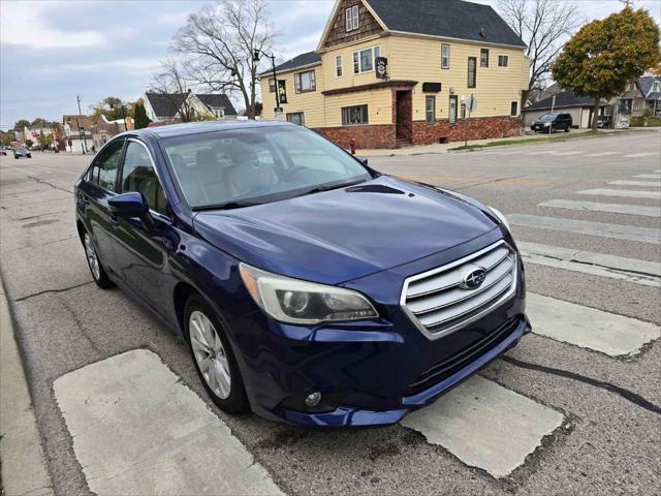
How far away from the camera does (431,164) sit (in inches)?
671

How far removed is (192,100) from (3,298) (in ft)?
236

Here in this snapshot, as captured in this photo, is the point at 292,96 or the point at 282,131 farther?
the point at 292,96

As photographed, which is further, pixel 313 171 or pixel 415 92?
pixel 415 92

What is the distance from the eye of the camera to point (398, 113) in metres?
31.5

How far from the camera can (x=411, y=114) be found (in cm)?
3053

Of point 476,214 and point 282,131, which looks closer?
point 476,214

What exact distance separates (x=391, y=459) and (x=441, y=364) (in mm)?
541

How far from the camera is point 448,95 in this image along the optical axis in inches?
1289

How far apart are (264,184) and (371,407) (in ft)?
5.93

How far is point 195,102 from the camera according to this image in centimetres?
7350

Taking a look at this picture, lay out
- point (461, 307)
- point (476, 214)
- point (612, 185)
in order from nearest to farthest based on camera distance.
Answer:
1. point (461, 307)
2. point (476, 214)
3. point (612, 185)

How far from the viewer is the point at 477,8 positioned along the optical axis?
37094mm

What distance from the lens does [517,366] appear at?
307cm

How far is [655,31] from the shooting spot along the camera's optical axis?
35.3 m

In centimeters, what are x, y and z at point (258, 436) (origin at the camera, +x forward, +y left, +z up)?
(261, 40, -104)

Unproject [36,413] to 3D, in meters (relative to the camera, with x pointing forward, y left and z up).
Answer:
(3.06, 1.91, -1.08)

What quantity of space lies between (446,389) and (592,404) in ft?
3.21

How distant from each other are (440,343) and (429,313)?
6.3 inches

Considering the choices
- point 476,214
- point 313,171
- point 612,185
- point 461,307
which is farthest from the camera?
point 612,185

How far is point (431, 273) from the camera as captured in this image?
7.34ft

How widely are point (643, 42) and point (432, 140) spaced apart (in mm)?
17950

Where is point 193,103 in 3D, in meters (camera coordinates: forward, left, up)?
(73.00, 21.17, 22.29)
